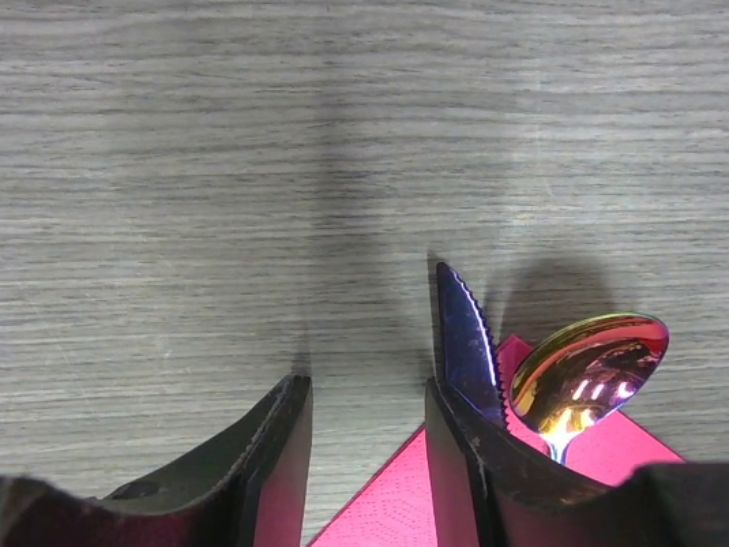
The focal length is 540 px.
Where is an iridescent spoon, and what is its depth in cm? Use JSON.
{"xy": [597, 362], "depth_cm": 13.0}
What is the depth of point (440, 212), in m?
0.13
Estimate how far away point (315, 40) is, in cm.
11.6
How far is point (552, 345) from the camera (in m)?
0.13
